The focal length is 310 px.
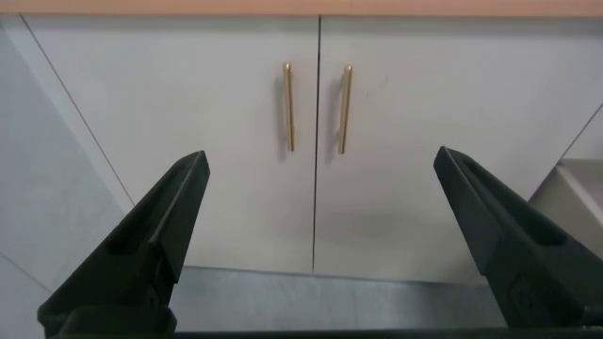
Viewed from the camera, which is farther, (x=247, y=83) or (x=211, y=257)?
(x=211, y=257)

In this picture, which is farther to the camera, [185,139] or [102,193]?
[102,193]

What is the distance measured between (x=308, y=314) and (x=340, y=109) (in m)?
0.59

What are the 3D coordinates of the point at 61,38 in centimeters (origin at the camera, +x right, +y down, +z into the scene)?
(-30.7, -17.3, 39.4)

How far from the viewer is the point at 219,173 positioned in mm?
548

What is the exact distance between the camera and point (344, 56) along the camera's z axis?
385mm

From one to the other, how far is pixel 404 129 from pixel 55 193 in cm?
55.7

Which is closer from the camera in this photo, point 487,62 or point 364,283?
point 487,62

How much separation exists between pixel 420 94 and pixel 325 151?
16.3cm

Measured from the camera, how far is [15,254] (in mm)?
435

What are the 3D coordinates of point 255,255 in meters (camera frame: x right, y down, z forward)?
(-0.104, 0.196, 0.727)

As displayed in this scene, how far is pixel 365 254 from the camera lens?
0.70m

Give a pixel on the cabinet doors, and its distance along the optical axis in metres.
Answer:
(424, 140), 0.472 metres

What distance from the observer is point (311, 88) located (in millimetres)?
418

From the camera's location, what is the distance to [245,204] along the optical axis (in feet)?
1.97

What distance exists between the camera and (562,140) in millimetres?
463

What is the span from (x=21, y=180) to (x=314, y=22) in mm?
459

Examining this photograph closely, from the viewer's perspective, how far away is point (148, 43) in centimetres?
38.9
